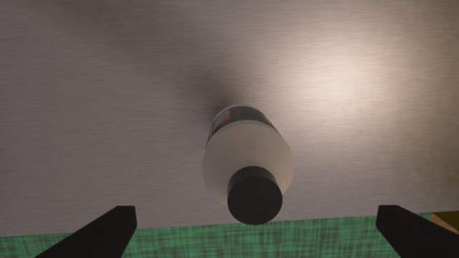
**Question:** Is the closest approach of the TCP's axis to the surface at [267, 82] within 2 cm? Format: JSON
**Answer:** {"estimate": false}

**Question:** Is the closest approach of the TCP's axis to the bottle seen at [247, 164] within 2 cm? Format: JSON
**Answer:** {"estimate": true}

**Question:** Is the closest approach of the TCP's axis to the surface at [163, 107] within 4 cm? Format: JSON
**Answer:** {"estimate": false}

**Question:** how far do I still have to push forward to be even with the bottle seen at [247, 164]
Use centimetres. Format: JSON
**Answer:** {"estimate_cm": 3.9}

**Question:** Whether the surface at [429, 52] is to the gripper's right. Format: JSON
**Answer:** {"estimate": true}

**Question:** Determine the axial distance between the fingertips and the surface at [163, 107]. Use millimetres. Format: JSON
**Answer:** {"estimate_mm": 154}

